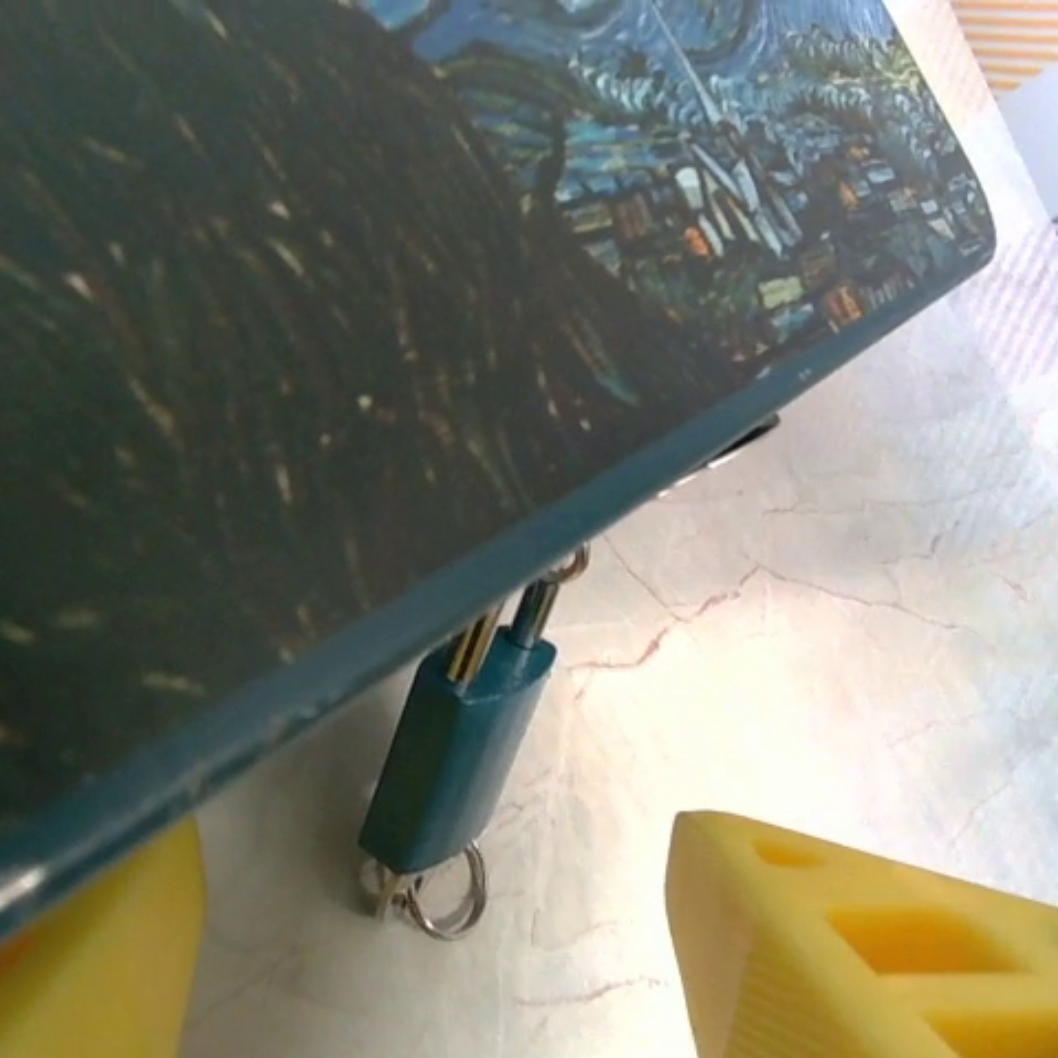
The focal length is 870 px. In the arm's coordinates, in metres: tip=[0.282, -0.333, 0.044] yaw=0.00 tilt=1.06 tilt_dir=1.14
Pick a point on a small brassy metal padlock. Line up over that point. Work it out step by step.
Small brassy metal padlock: pixel (477, 688)
Where the gripper would land: (316, 876)
Gap right in the picture ≈ 0.001 m
Gap up in the picture ≈ 0.017 m
Picture right, in the arm's axes = (cos(yaw), sin(yaw)) = (cos(0.00), sin(0.00)) = (1.000, 0.000)
Picture up, in the arm's axes = (-sin(yaw), cos(yaw)) = (0.000, 1.000)
Move = gap right · picture right + gap up · picture up = 0.001 · (1.000, 0.000) + 0.017 · (0.000, 1.000) = (0.001, 0.017) m
Target = tip + move = (0.282, -0.333) + (0.001, 0.017) = (0.283, -0.316) m
Length of the move = √(0.001² + 0.017²) = 0.017 m
Lined up to begin with (within 0.02 m)? 0.017 < 0.02, so yes
